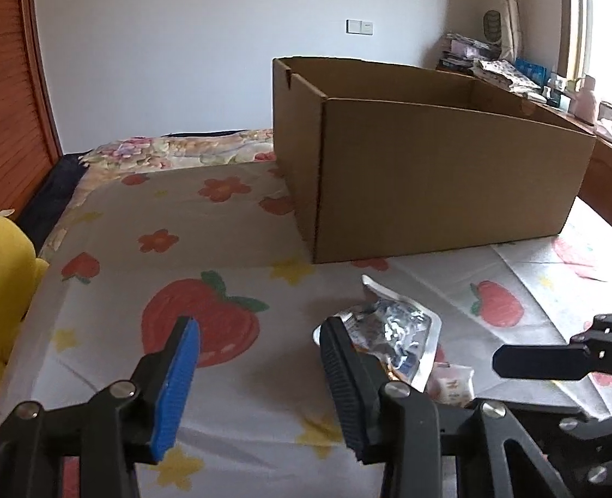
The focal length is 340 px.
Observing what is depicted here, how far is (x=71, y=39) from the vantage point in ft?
4.076

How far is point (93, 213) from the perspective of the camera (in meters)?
0.288

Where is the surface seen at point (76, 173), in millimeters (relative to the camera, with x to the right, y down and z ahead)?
(-639, -212, 765)

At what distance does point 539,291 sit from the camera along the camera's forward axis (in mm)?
235

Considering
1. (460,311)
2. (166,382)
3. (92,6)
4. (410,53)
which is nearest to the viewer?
(166,382)

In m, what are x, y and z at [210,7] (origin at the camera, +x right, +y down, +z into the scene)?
(-0.466, -1.291, 1.400)

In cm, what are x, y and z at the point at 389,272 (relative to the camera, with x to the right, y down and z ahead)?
(6.3, 1.8, 24.7)

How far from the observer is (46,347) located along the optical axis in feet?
0.518

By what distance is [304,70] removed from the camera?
0.363 metres

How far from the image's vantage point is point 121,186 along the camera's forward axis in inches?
13.27

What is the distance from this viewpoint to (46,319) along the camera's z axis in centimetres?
17.4

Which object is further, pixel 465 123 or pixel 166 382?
pixel 465 123

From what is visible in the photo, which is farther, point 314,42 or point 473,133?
point 314,42

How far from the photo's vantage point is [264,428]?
0.147 m

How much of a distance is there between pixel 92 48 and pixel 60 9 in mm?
345

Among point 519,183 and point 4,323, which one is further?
point 4,323

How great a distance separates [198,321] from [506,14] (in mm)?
2242

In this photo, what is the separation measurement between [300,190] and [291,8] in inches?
70.16

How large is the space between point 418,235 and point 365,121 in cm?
10.6

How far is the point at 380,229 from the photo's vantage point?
0.240 m

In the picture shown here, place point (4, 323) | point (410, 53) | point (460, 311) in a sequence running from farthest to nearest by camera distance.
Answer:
point (410, 53) > point (4, 323) > point (460, 311)

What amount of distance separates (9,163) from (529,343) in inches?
38.43

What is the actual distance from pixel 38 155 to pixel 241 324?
92.1 centimetres
